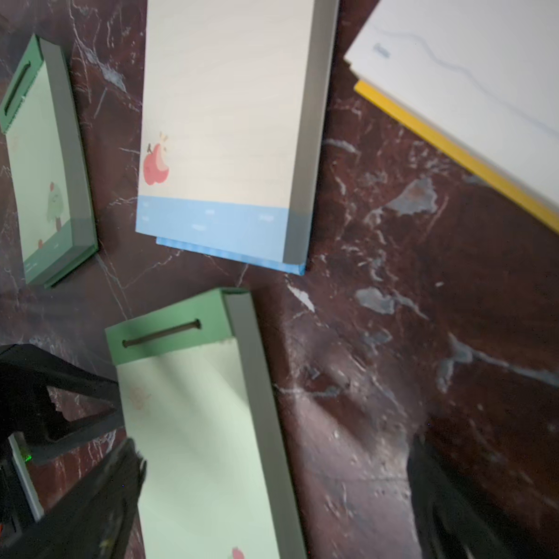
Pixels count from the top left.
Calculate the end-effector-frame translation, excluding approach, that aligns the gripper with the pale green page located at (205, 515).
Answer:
left: 2.8 centimeters, then down: 5.5 centimeters
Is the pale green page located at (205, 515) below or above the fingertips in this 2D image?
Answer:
below
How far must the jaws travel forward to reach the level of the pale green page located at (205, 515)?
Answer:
1.3 centimeters
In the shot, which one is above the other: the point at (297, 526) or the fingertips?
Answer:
the fingertips
